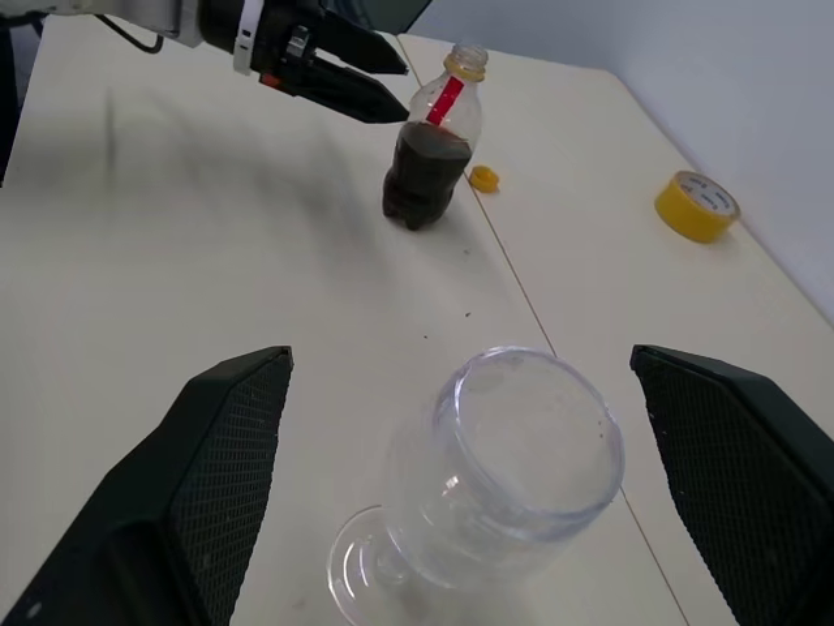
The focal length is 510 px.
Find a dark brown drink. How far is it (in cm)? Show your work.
Location: (433, 157)
Edges: (393, 163), (452, 191)
Size in pixels = sqrt((452 - 393)**2 + (191 - 163)**2) = 65 px
Physical size ~ 5.6 cm
Distance from the camera = focal length * physical size / size in pixels = 510 * 5.6 / 65 = 43.9 cm
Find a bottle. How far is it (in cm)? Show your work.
Location: (441, 131)
Edges: (406, 226), (471, 46)
Size in pixels = sqrt((471 - 406)**2 + (226 - 46)**2) = 191 px
Physical size ~ 15.3 cm
Distance from the camera = focal length * physical size / size in pixels = 510 * 15.3 / 191 = 40.9 cm
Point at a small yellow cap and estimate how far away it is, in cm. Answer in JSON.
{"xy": [485, 179], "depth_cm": 52.9}
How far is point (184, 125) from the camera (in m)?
0.455
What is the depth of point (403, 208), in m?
0.447
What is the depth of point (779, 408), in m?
0.069
